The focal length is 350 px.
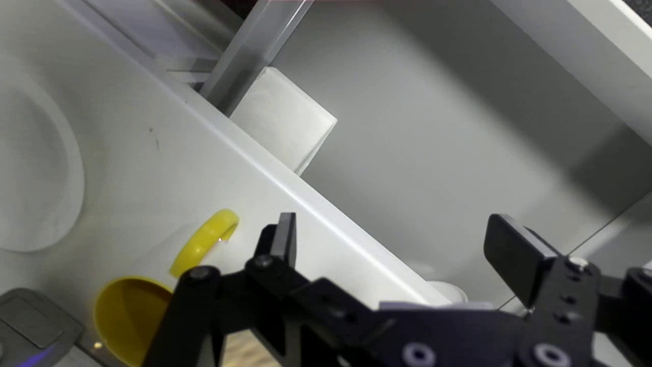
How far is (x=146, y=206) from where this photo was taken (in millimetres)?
329

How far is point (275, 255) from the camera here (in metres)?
0.118

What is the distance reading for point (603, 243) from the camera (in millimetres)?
459

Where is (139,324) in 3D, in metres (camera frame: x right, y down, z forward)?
(-0.162, 0.127, 0.312)

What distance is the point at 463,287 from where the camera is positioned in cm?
51.5

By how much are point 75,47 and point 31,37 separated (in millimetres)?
40

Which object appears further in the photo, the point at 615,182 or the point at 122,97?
the point at 615,182

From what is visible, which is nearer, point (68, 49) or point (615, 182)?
point (68, 49)

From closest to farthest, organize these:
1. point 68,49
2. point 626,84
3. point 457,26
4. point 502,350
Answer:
1. point 502,350
2. point 68,49
3. point 626,84
4. point 457,26

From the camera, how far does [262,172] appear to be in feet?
0.996

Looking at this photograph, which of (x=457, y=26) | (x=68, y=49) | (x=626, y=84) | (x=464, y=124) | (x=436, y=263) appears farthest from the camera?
(x=436, y=263)

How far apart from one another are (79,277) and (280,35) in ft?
1.184

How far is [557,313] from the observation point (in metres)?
0.083

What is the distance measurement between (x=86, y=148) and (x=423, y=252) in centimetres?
43.1

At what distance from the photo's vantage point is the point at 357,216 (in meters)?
0.506

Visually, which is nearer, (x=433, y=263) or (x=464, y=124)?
(x=464, y=124)

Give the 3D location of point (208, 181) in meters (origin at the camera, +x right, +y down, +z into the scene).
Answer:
(-0.100, -0.001, 0.312)

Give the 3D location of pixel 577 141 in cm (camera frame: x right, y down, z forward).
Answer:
(32.1, -5.2, 43.6)

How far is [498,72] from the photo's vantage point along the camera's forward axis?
42.8 cm

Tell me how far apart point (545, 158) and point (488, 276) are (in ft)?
0.594

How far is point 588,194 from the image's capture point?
1.483ft

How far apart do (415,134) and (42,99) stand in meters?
0.402

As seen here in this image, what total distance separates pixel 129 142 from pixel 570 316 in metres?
0.333
